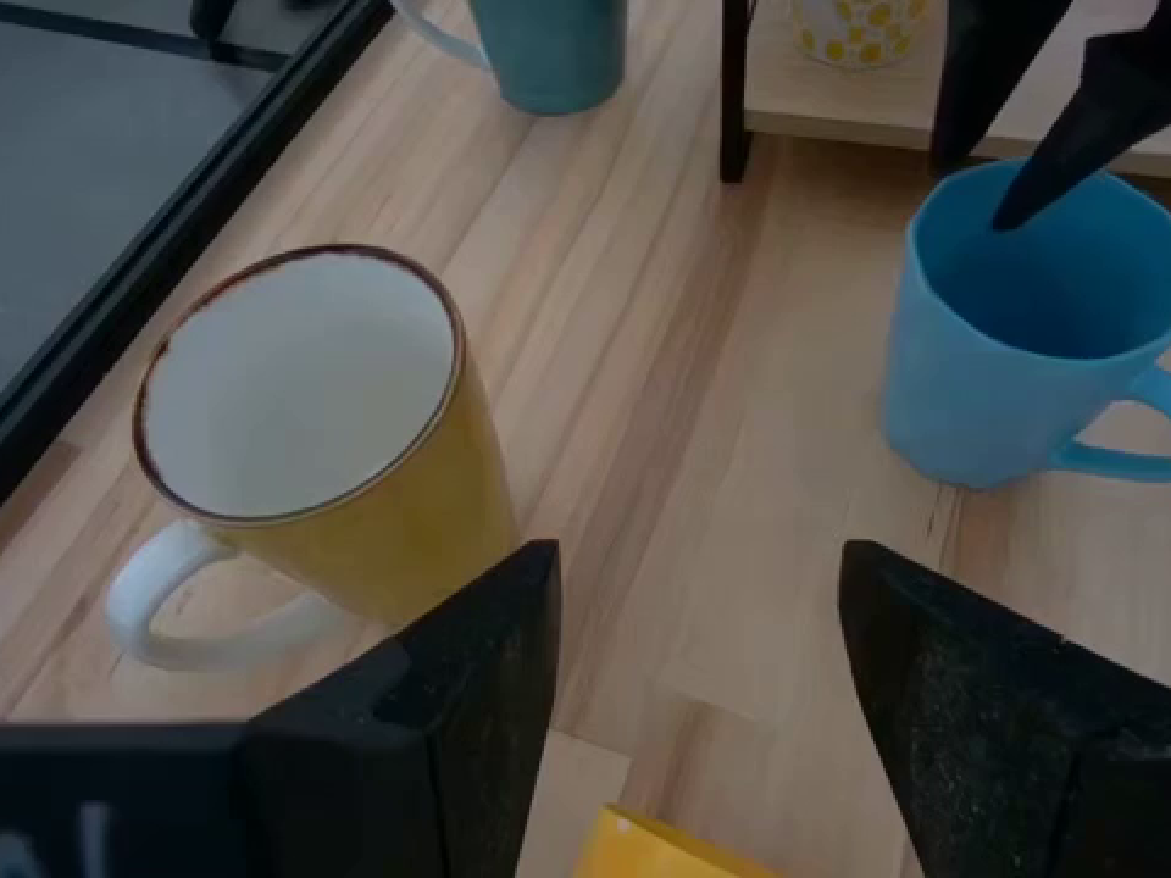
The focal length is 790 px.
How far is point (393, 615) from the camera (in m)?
0.275
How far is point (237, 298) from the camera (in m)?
0.236
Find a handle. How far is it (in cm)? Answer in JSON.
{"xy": [184, 549], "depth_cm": 21.3}
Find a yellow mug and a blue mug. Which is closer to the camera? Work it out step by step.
Yellow mug: at (313, 435), depth ≈ 21.2 cm
Blue mug: at (1045, 308), depth ≈ 29.3 cm
Depths: 21.2 < 29.3
Closer to the camera: yellow mug
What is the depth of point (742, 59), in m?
0.349
